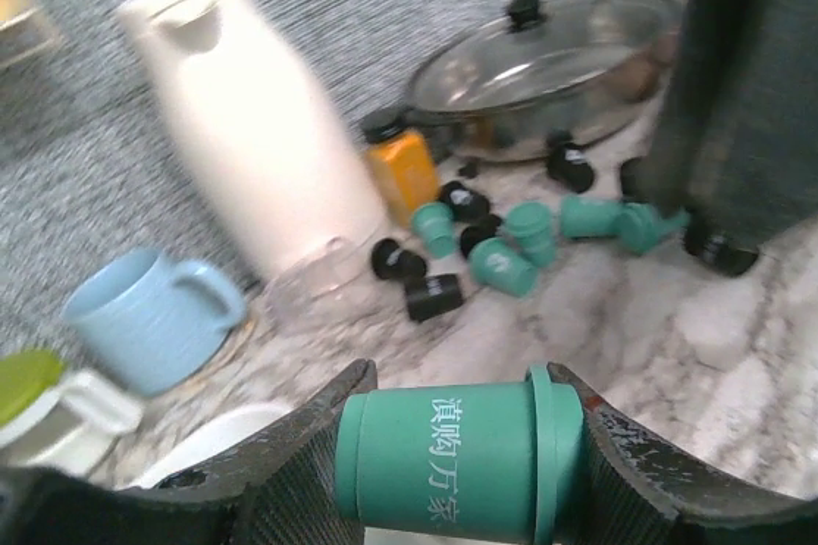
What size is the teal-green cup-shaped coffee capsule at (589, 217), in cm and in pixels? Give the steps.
Actual span ≈ 4.1 cm
Edge pixels: (560, 217), (617, 217)
Apparent span = 617 − 560 = 57 px
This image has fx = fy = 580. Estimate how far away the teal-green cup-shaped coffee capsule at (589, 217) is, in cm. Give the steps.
Distance = focal length × actual span ÷ apparent span = 580 × 4.1 ÷ 57 = 41.7 cm
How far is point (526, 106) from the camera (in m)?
0.493
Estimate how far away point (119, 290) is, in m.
0.478
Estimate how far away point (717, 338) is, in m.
0.334
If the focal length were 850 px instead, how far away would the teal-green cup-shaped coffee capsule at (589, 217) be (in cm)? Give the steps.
Distance = focal length × actual span ÷ apparent span = 850 × 4.1 ÷ 57 = 61.1 cm
